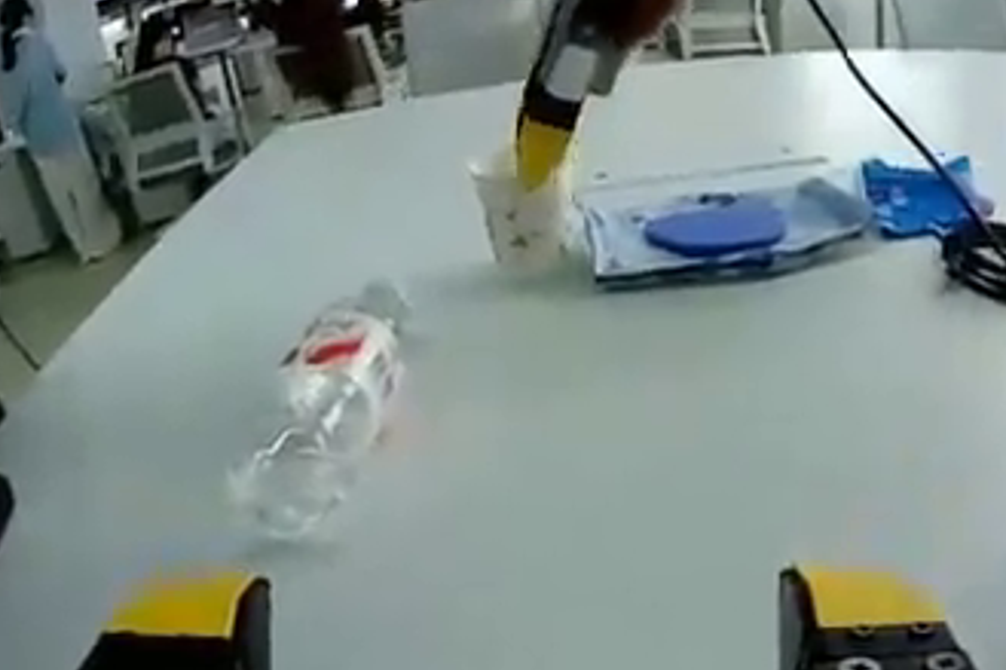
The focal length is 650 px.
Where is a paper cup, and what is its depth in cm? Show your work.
Location: (527, 224)
Edges: (484, 211), (570, 211)
Size in pixels = 570 - 484 = 86 px
Physical size ≈ 5.7 cm
Depth = focal length * physical size / size in pixels = 650 * 5.7 / 86 = 43.1 cm
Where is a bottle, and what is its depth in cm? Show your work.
Location: (343, 365)
Edges: (280, 388), (381, 433)
Size in pixels = sqrt((381 - 280)^2 + (433 - 388)^2) = 111 px
Physical size ≈ 5.3 cm
Depth = focal length * physical size / size in pixels = 650 * 5.3 / 111 = 31.0 cm
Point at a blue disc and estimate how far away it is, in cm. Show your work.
Location: (732, 224)
Edges: (646, 226), (784, 226)
Size in pixels = 784 - 646 = 138 px
Physical size ≈ 10.5 cm
Depth = focal length * physical size / size in pixels = 650 * 10.5 / 138 = 49.5 cm
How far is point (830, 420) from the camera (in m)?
0.28
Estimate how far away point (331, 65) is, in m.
2.49
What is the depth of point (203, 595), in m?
0.09
